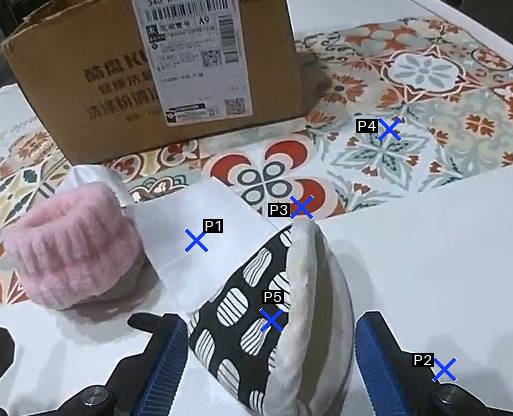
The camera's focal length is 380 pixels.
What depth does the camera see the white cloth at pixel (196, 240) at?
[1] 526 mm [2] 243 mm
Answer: 2
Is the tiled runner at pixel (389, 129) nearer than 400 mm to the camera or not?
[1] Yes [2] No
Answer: 1
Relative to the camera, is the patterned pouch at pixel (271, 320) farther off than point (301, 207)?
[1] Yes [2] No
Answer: 2
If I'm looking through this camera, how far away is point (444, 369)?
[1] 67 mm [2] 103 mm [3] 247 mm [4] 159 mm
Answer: 4
